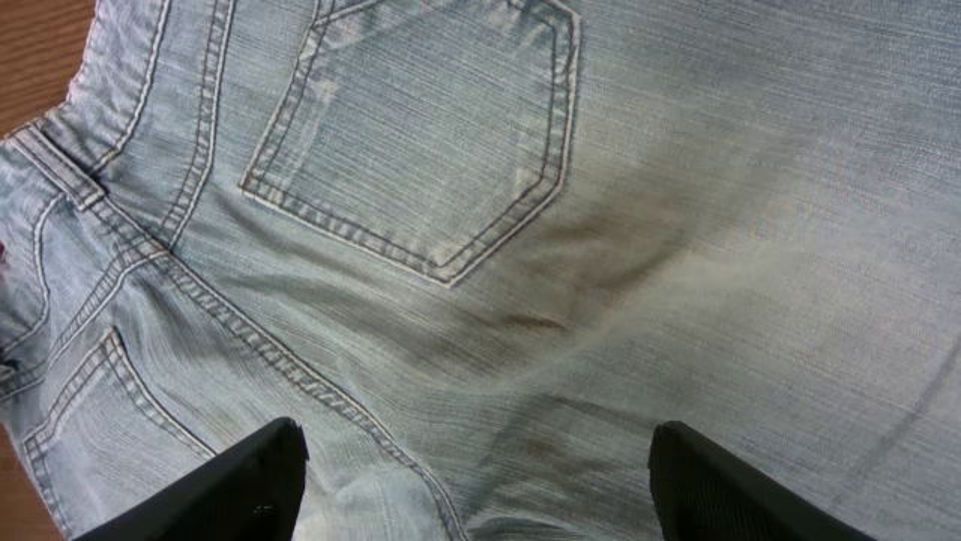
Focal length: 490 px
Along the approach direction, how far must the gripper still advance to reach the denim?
12.8 centimetres
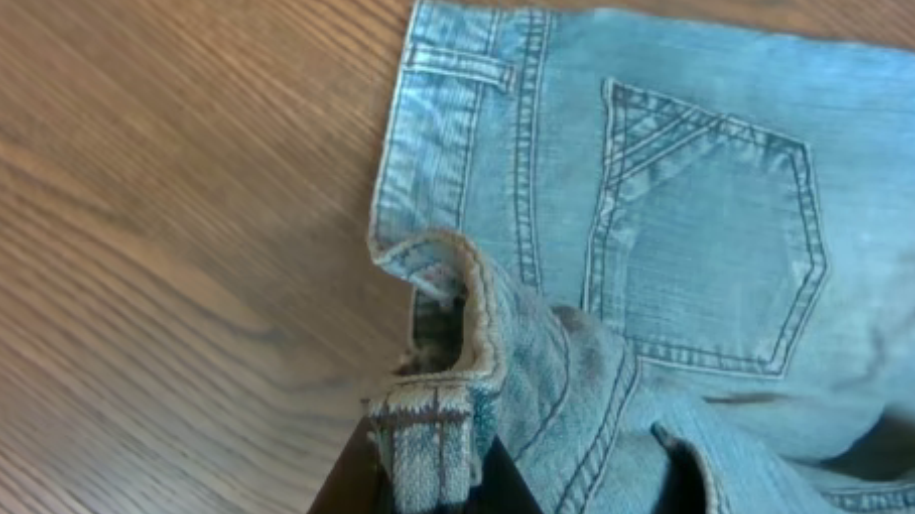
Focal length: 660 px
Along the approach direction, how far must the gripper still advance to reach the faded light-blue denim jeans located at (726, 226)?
22.1 centimetres
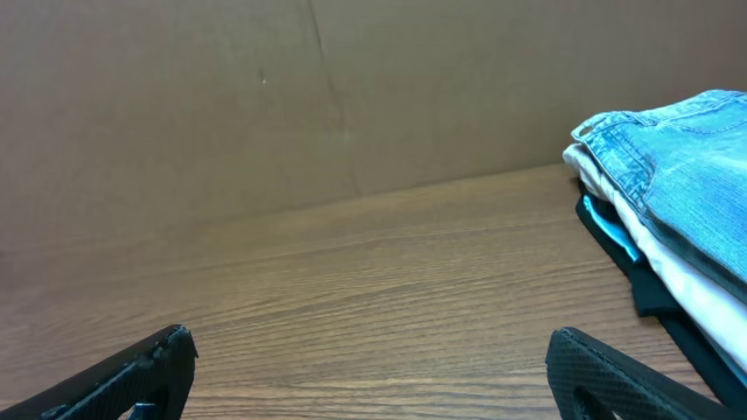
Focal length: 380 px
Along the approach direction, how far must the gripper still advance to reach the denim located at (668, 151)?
27.5 centimetres
